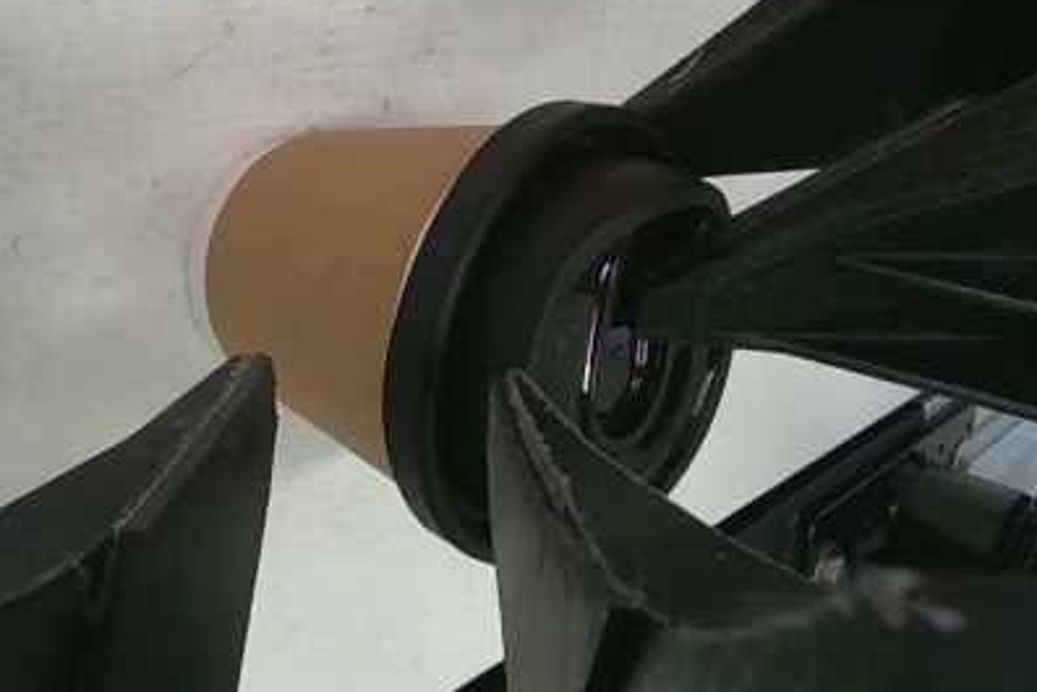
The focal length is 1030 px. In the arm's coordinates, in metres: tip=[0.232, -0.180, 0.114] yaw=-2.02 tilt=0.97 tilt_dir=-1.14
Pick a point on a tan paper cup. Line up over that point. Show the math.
Tan paper cup: pixel (317, 231)
Going straight down, the gripper lands at: (78, 275)
Offset right in the image ≈ 0.023 m
Offset up in the image ≈ 0.014 m
Image right, in the arm's axes = (cos(yaw), sin(yaw)) = (cos(-2.02), sin(-2.02)) = (-0.434, -0.901)
Image up, in the arm's axes = (-sin(yaw), cos(yaw)) = (0.901, -0.434)
Move = offset right · image right + offset up · image up = 0.023 · (-0.434, -0.901) + 0.014 · (0.901, -0.434) = (0.003, -0.027) m
Target = tip + move = (0.232, -0.180) + (0.003, -0.027) = (0.235, -0.207) m
Distance to move = √(0.003² + (-0.027)²) = 0.027 m
Lined up before the move (within 0.02 m)? 0.027 ≥ 0.02, so no
